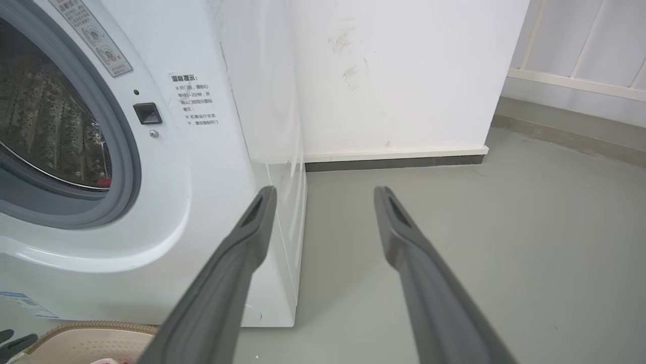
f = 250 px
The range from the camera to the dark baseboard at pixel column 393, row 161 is 971 mm.
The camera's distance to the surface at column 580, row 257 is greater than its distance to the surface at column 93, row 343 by 189 mm.
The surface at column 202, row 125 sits 244 mm from the camera.
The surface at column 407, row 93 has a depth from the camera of 814 mm.
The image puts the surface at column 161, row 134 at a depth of 272 mm.
